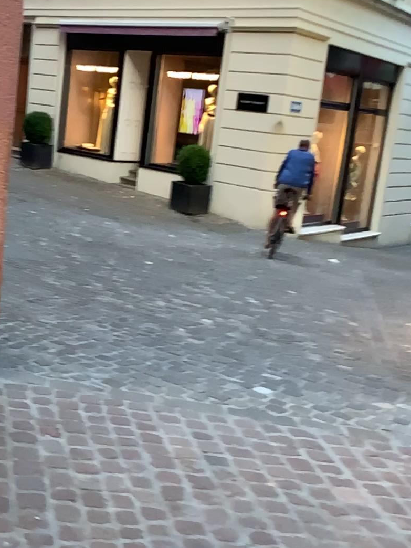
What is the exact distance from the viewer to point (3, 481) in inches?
102

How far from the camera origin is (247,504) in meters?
2.81

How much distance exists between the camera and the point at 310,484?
120 inches

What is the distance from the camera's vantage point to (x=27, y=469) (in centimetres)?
271

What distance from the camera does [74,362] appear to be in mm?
3932

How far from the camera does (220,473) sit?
301 centimetres

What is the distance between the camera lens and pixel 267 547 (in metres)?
2.55
